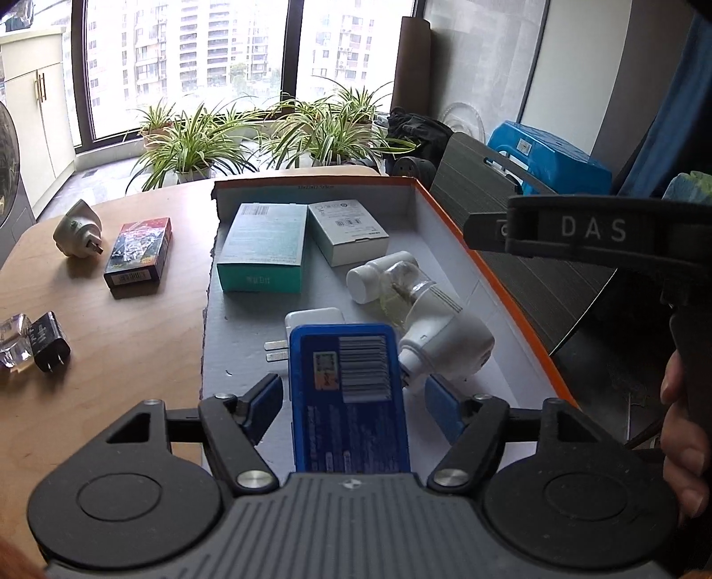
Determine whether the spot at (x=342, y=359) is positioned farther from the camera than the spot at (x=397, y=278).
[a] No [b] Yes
[a] No

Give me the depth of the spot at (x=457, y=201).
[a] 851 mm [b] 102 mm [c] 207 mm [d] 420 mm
[a] 851 mm

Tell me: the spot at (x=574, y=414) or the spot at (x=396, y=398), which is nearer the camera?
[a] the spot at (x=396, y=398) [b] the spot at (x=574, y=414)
[b] the spot at (x=574, y=414)

